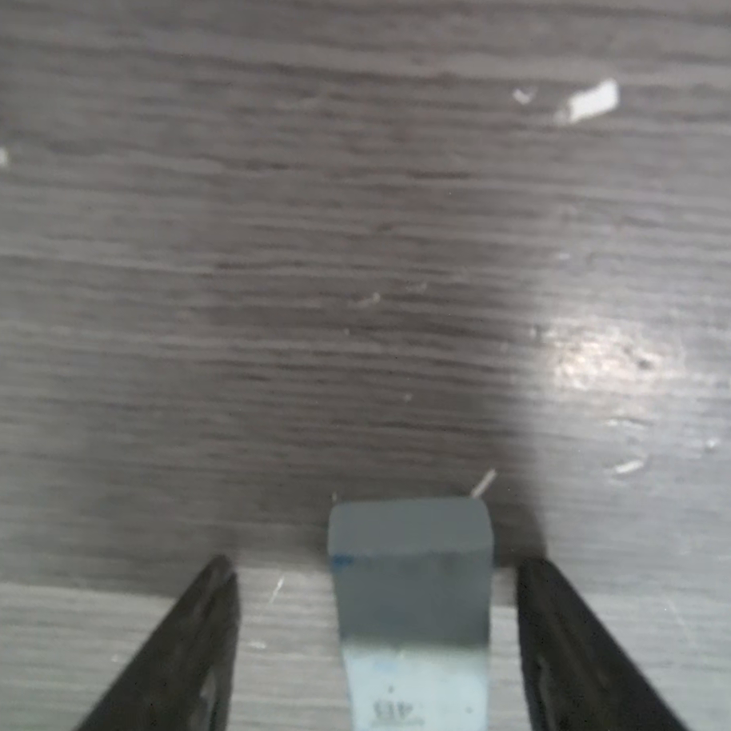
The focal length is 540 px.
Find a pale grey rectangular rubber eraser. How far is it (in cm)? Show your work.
Position in the image: (410, 552)
Endpoints: (339, 622), (488, 616)
Span in pixels = sqrt((488 - 339)^2 + (622 - 616)^2) = 149 px
Actual span: about 2.3 cm
Depth = focal length * actual span / span in pixels = 540 * 2.3 / 149 = 8.3 cm
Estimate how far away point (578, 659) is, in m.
0.07
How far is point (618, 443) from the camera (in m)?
0.08
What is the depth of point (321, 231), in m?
0.07
